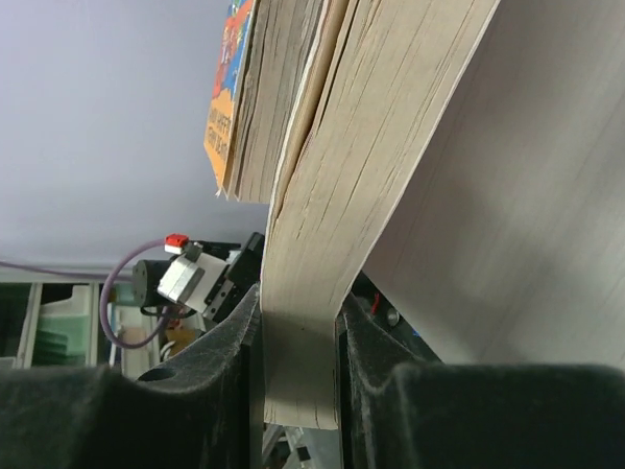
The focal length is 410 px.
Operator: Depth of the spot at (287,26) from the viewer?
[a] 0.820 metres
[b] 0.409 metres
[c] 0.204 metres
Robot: c
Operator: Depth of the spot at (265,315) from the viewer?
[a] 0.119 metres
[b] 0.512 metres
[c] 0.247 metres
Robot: a
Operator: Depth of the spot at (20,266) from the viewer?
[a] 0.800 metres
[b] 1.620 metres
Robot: a
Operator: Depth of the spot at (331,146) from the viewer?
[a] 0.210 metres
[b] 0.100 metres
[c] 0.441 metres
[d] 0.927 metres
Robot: b
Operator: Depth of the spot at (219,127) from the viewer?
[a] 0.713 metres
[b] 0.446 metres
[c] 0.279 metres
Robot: c
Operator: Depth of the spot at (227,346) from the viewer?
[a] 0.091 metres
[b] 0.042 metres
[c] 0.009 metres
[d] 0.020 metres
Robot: a
